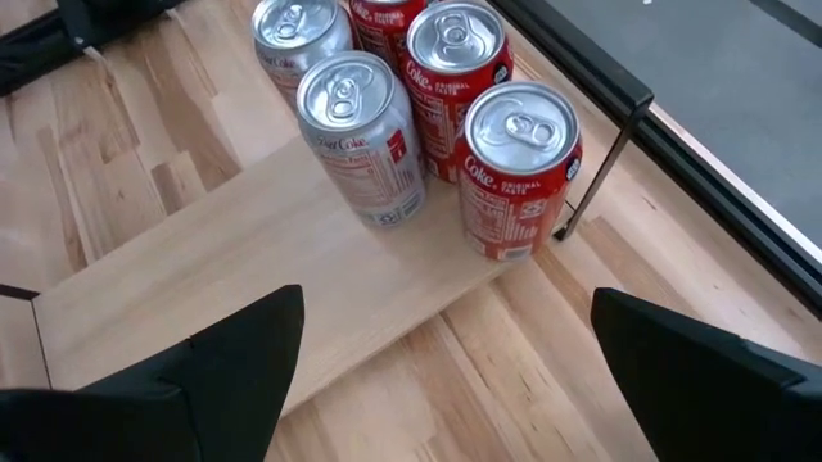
[request] Tell me how much farther the gripper must advance to line up with the silver can located at (301, 27).
[reply] Around 17.9 cm forward.
[request] Where is the silver can located at (301, 27) left-right relative to the gripper fingers, and how far?
[reply] From here, 8.2 cm left.
[request] wrist cam: the silver can located at (301, 27) above or below the jaws' center line, how far
[reply] Just 8.3 cm up.
